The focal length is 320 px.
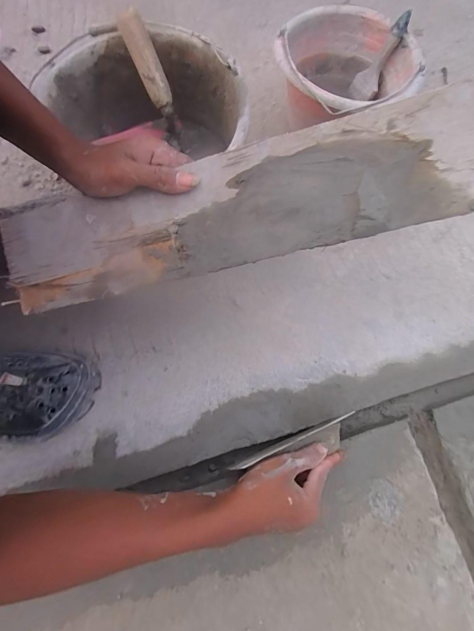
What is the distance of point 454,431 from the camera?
451 mm

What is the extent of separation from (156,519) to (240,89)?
1.626 feet

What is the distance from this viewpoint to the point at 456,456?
1.434 ft

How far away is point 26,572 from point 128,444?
160mm

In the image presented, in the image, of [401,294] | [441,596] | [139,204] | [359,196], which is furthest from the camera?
[401,294]

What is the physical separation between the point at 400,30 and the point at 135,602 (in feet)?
2.92

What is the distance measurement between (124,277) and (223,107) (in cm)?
31.5

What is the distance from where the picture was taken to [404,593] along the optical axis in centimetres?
40.4

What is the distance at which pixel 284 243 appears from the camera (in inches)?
11.46

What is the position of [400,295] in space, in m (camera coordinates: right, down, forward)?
(0.279, -0.039, 0.512)

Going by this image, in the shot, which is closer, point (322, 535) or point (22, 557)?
point (22, 557)

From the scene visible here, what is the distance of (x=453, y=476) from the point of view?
1.472 feet

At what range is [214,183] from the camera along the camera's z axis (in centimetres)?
28.9

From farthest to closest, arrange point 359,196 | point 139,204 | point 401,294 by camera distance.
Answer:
1. point 401,294
2. point 139,204
3. point 359,196

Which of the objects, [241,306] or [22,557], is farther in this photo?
[241,306]

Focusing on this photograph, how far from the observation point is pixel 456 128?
0.25 metres

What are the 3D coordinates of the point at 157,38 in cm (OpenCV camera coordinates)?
(-11.4, -40.1, 41.2)

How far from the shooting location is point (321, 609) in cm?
40.7

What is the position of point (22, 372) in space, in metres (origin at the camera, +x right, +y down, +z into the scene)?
(-0.271, 0.064, 0.449)

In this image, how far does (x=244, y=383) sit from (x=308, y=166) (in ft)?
1.06

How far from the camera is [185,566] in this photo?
0.43 metres

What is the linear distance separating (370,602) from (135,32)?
2.482 ft

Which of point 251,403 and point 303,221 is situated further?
point 251,403
